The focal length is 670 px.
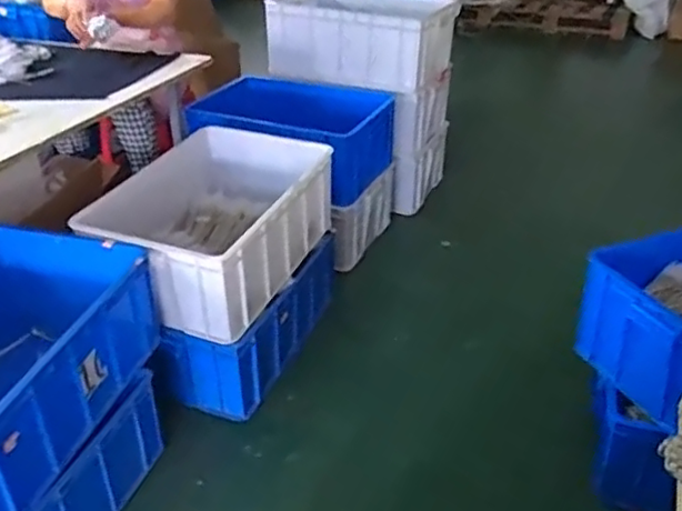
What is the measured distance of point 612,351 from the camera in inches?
53.92

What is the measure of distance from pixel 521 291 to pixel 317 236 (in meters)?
0.99

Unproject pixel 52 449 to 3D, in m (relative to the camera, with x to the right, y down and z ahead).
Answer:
(-0.513, 0.345, 1.200)

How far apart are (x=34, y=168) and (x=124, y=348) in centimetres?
74.5

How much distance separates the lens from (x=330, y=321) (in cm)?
240.2

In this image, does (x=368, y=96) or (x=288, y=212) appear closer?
(x=288, y=212)

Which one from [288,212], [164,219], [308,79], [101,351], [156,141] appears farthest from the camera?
[308,79]

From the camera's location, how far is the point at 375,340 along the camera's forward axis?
2.27 m

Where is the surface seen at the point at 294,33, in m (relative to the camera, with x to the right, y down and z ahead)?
(-0.158, -0.757, 2.305)

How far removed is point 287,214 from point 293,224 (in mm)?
76

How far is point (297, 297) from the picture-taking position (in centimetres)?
182.3

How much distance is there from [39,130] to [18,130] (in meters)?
0.04

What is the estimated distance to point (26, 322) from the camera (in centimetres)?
147.5

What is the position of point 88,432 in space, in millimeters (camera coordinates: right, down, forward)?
(-484, 339, 1291)

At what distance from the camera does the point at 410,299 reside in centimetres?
238.2

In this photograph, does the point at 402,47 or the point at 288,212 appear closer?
the point at 288,212

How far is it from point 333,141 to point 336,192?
152 mm

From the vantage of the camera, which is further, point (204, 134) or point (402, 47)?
point (402, 47)

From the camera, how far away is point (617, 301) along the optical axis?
133.7cm

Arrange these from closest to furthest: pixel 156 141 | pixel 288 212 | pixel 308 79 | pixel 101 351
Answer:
1. pixel 101 351
2. pixel 288 212
3. pixel 156 141
4. pixel 308 79

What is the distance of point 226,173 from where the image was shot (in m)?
1.92

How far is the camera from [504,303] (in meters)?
2.35

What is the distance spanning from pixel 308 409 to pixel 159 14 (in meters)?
1.29
